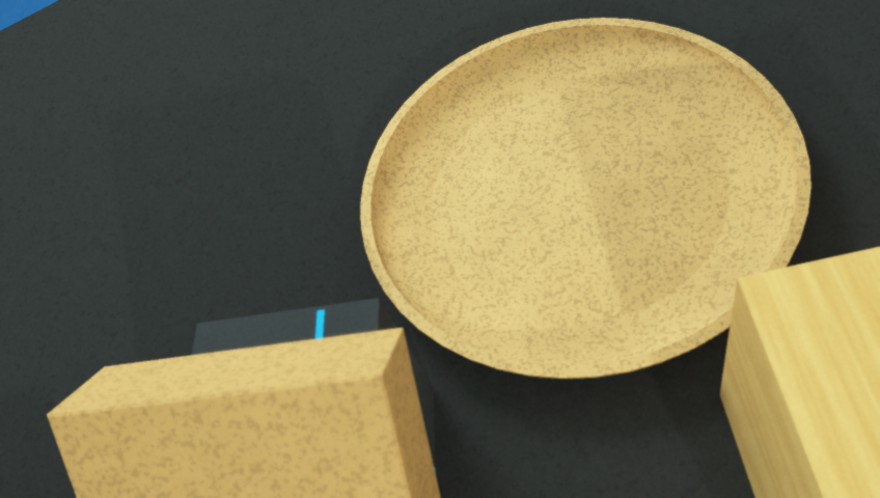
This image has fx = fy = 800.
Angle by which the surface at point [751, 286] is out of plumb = 90°
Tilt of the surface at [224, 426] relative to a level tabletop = 50°
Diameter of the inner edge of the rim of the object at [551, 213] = 13 cm
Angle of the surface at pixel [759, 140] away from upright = 66°
